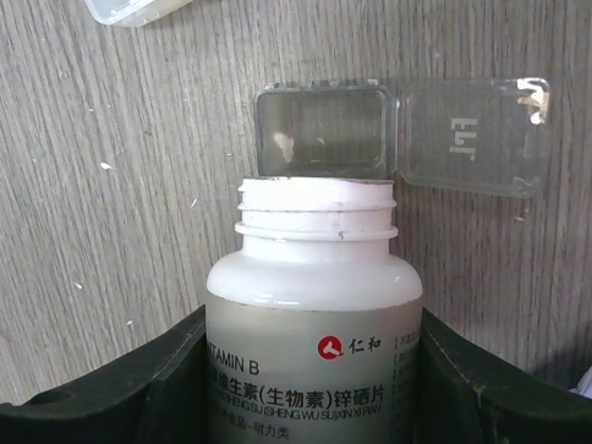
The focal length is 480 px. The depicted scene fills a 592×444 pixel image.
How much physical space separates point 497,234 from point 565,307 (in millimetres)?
38

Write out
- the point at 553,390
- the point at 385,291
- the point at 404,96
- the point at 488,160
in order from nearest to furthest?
the point at 553,390 → the point at 385,291 → the point at 488,160 → the point at 404,96

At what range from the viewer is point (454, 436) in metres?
0.08

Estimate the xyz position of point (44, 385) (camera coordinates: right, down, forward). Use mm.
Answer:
(-105, 69, 202)

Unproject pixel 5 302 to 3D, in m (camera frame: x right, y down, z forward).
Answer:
(-0.114, 0.032, 0.192)

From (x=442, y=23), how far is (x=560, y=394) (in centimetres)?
11.3

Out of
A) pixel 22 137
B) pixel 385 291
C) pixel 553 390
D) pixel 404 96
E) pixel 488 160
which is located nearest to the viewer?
pixel 553 390

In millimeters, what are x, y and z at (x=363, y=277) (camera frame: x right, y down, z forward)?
(14, 11, 95)

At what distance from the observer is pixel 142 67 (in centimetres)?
15.9

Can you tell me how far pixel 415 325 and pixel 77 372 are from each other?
0.507 ft

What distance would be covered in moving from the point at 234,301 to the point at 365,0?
0.10 metres

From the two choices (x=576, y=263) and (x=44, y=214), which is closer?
(x=576, y=263)

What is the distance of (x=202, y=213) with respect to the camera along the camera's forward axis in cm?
17.0

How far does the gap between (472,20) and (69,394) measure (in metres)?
0.14

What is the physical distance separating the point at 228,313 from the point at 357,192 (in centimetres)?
3.6

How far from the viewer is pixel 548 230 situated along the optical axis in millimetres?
156

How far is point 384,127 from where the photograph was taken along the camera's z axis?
0.15 metres

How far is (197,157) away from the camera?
6.50 inches

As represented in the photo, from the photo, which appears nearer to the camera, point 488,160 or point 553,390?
point 553,390

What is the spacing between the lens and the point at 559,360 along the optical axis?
168mm

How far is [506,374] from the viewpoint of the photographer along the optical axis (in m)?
0.08

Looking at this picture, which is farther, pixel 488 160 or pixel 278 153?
pixel 278 153

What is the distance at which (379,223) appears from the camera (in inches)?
3.96
